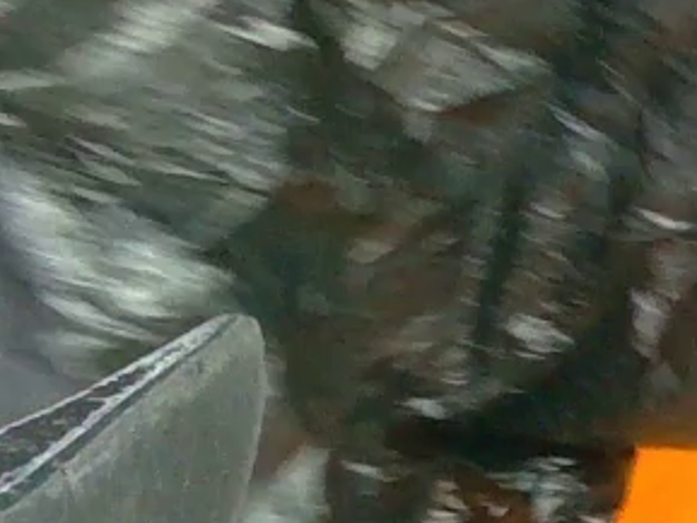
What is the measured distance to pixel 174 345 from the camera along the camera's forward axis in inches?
5.32

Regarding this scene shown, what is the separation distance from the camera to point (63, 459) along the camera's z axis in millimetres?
101

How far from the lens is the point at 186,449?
0.125m

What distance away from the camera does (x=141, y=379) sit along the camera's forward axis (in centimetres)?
12.3

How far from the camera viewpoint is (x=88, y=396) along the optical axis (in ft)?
0.390

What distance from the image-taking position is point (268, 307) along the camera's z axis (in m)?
0.214

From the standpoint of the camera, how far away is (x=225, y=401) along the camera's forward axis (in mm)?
137

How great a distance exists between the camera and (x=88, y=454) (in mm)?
103

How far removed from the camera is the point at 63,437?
10.6 centimetres
